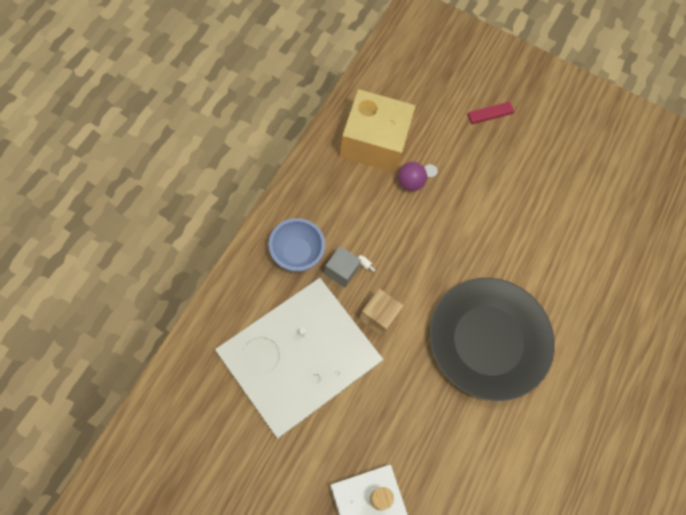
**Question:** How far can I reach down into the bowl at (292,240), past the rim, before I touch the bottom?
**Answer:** approximately 1.0 inches

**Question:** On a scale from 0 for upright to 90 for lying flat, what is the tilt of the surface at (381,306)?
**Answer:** approximately 90 deg

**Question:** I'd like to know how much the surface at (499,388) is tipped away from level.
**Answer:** approximately 27 deg

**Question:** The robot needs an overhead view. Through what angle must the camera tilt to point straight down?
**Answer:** approximately 22 deg

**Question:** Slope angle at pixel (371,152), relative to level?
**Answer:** approximately 90 deg

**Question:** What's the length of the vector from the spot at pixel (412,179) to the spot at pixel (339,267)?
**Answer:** approximately 7.1 inches

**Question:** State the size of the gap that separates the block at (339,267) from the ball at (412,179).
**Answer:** approximately 5.6 inches

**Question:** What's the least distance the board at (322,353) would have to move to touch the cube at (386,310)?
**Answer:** approximately 0.4 inches

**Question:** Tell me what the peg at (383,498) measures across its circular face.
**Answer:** approximately 1.1 inches

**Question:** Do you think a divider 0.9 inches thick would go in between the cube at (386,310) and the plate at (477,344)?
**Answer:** yes

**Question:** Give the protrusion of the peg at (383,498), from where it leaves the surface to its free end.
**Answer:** approximately 1.4 inches

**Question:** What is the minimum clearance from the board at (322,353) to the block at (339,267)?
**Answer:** approximately 0.4 inches

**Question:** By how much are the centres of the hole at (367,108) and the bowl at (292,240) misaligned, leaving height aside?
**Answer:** approximately 9.2 inches

